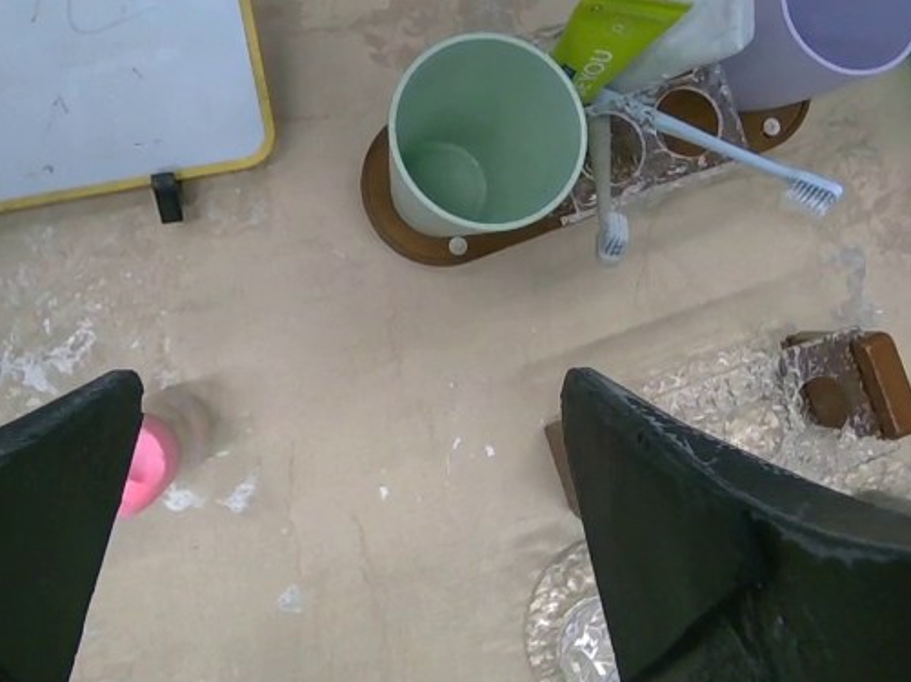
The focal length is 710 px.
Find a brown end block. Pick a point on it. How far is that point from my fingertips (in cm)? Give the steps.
Where the fingertips would meet: at (350, 385), depth ≈ 14.8 cm
Brown end block: at (875, 351), depth ≈ 39.5 cm
Forward = object depth - fingertip depth = 39.5 - 14.8 = 24.7 cm
Right of the fingertips ≈ 28.2 cm
Down from the fingertips ≈ 2.3 cm
Total distance = √(forward² + right² + down²) = √(24.7² + 28.2² + 2.3²) = 37.6 cm
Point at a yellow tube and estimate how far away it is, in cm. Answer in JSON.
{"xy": [611, 28], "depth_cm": 31.3}
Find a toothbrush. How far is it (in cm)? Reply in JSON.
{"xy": [810, 191], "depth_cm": 32.4}
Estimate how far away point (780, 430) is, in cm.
46.6
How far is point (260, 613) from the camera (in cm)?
42.6
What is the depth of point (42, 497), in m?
0.104
